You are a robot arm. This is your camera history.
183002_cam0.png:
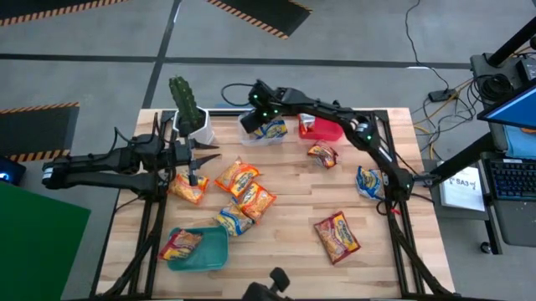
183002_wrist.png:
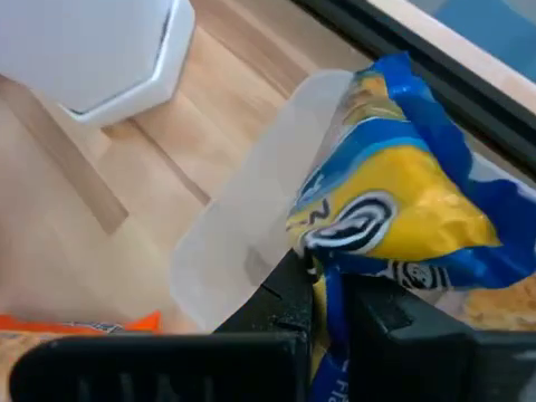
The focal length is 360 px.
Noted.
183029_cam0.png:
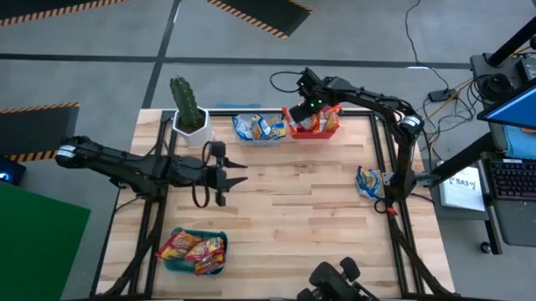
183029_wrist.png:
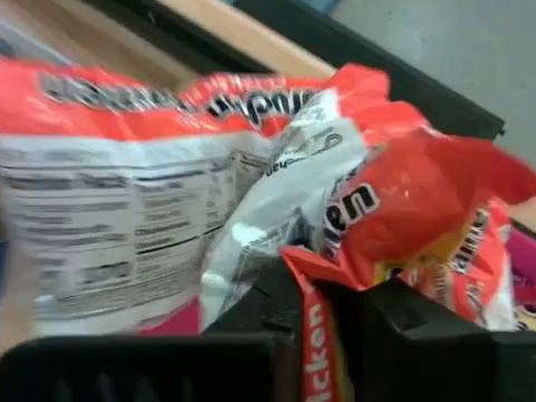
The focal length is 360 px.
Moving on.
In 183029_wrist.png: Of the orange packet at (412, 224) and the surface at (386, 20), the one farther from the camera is the surface at (386, 20).
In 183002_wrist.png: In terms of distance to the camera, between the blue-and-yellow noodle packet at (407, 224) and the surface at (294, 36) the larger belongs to the surface at (294, 36).
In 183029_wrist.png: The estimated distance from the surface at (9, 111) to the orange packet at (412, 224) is ten centimetres.
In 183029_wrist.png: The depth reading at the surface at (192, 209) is eleven centimetres.
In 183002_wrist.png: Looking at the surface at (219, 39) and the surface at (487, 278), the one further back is the surface at (219, 39).
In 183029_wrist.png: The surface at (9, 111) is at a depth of nine centimetres.
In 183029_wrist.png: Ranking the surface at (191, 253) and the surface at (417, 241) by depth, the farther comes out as the surface at (191, 253).
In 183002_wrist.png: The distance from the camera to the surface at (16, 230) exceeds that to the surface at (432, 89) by ten centimetres.
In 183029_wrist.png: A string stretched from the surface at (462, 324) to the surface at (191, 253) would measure eight centimetres.
